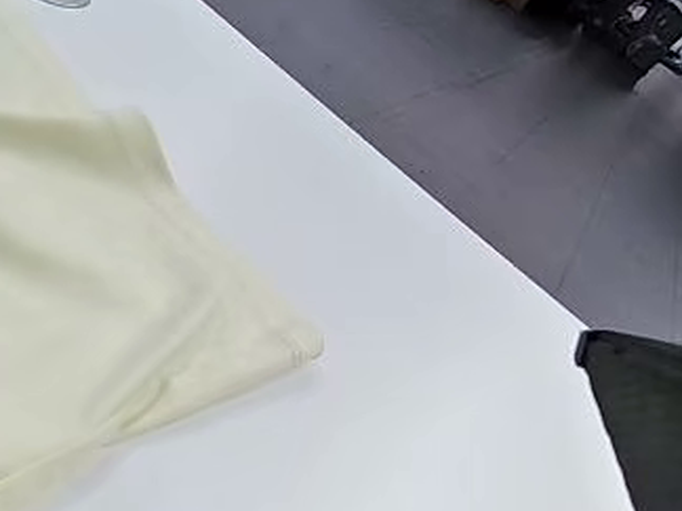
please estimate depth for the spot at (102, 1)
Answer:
It's roughly 42.7 centimeters from the lens.
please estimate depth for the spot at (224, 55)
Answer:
It's roughly 46.6 centimeters from the lens.
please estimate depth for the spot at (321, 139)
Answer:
It's roughly 45.2 centimeters from the lens.
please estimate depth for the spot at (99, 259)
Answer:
It's roughly 26.0 centimeters from the lens.
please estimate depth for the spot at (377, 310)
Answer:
It's roughly 34.4 centimeters from the lens.
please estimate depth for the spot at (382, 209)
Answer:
It's roughly 42.7 centimeters from the lens.
